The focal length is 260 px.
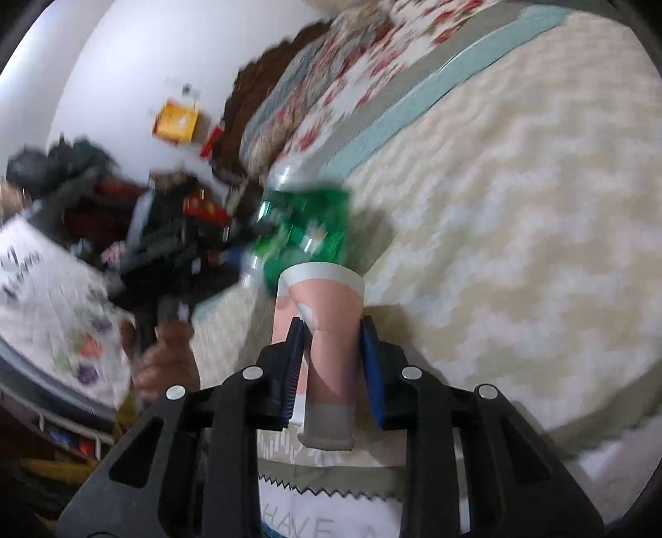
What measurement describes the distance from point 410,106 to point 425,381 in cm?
28.3

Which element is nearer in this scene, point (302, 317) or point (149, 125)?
point (302, 317)

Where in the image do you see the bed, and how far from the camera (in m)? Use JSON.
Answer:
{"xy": [538, 207], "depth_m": 0.090}

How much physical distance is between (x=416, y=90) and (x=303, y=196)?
0.23m

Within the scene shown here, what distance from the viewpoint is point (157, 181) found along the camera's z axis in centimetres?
181.0

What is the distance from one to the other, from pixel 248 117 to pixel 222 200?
0.85 m

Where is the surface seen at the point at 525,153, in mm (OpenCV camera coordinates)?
(111, -65, 104)

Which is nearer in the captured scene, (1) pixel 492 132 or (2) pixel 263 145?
(1) pixel 492 132

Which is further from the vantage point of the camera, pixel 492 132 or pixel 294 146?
pixel 294 146

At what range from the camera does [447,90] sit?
0.638ft

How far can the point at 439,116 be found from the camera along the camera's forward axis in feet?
0.61

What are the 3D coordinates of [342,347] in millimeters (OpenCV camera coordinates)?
(5, 34, 105)

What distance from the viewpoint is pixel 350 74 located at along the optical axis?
965 millimetres

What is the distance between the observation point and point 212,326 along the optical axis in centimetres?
43.5

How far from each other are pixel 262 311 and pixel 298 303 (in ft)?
0.59

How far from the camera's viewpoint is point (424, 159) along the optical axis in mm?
176

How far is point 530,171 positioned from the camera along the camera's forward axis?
99 mm

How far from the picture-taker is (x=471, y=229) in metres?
0.12
